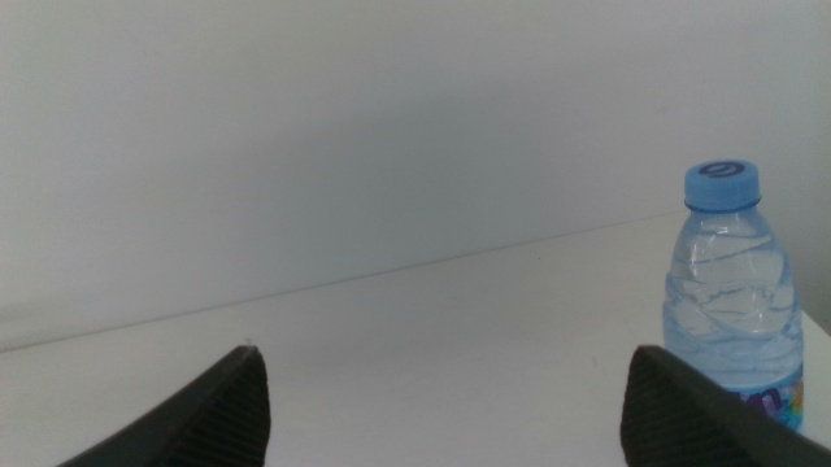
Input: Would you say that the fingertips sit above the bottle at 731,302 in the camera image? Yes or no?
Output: no
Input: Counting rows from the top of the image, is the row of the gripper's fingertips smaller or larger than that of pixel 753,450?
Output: smaller
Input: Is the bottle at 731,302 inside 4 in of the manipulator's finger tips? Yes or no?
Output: no
